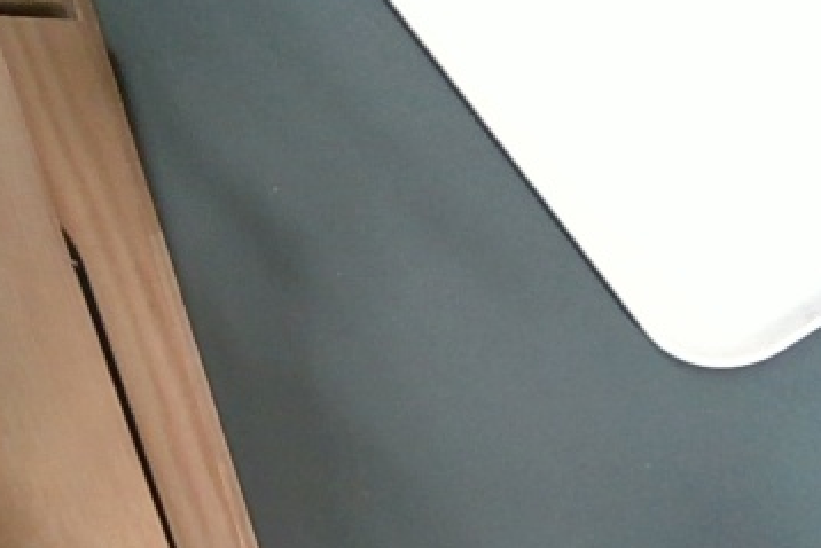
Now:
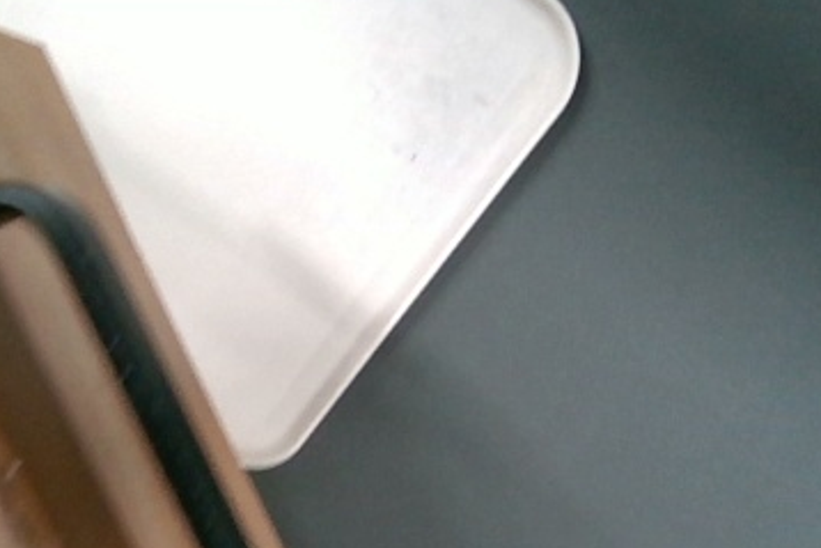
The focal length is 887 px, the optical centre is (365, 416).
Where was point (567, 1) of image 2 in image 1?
out of view
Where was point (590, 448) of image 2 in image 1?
out of view
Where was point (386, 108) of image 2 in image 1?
out of view
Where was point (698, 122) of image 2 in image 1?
out of view
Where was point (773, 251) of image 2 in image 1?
out of view
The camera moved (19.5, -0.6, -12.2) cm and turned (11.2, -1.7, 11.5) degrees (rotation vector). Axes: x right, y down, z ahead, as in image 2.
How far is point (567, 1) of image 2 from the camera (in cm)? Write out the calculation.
In image 1: out of view, so can't triangulate
Depth ≈ 38.7 cm
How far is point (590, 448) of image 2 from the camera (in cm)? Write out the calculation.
In image 1: out of view, so can't triangulate
Depth ≈ 43.4 cm
